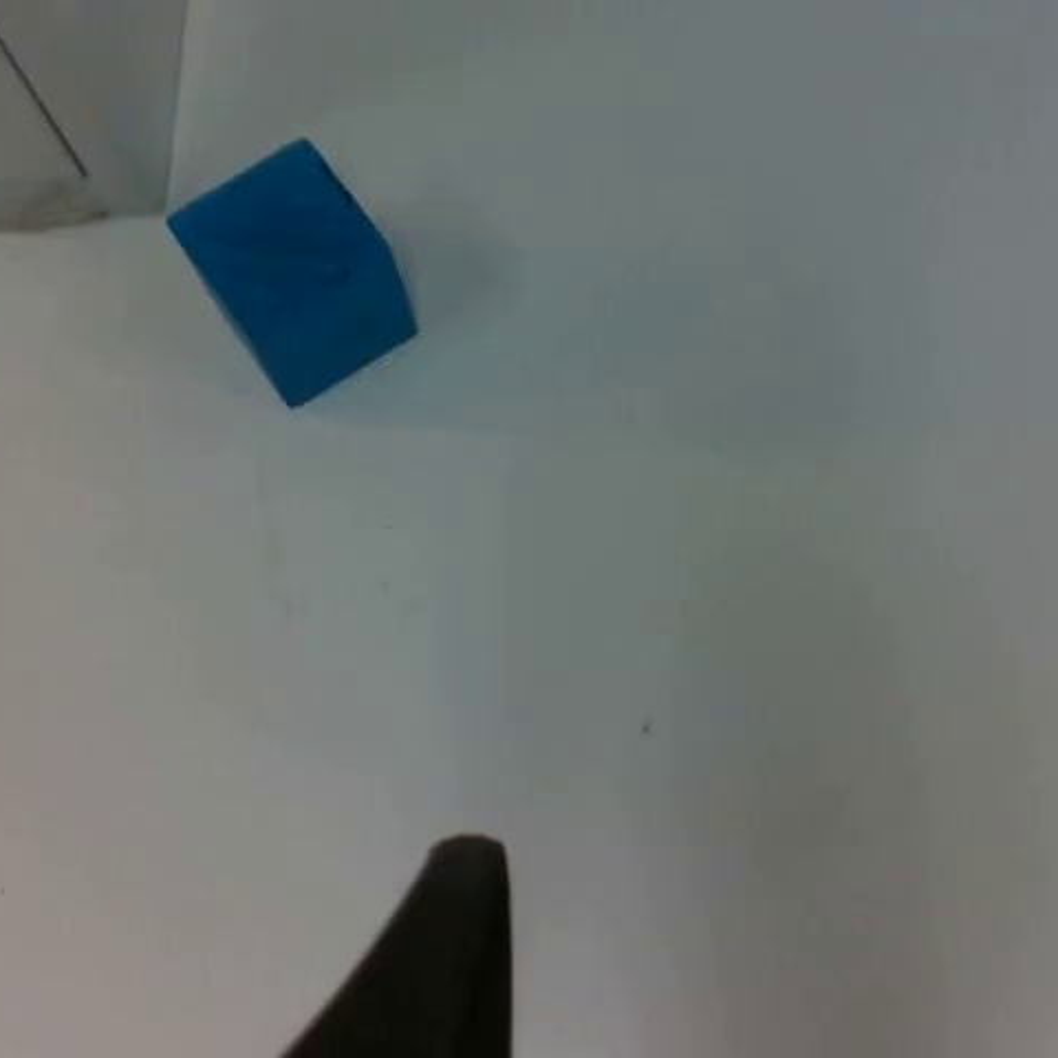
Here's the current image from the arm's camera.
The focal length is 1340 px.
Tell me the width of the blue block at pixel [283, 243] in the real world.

Maybe 5.0 cm.

